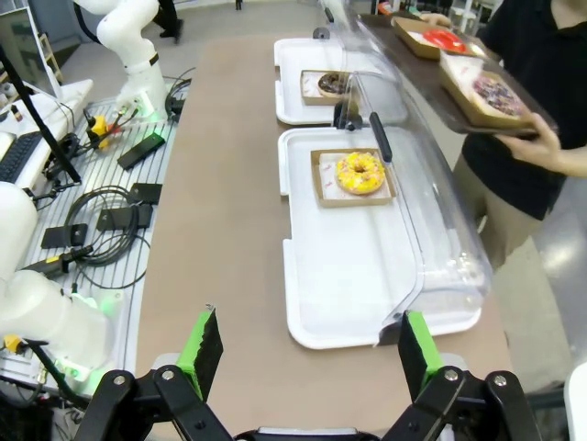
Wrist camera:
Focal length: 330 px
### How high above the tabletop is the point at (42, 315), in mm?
76 millimetres

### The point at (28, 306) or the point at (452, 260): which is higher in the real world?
the point at (452, 260)

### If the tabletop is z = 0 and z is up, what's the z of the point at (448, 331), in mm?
20 millimetres

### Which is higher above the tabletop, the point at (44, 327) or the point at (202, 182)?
the point at (44, 327)

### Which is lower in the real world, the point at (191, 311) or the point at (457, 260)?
the point at (191, 311)

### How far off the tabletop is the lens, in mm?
482 millimetres

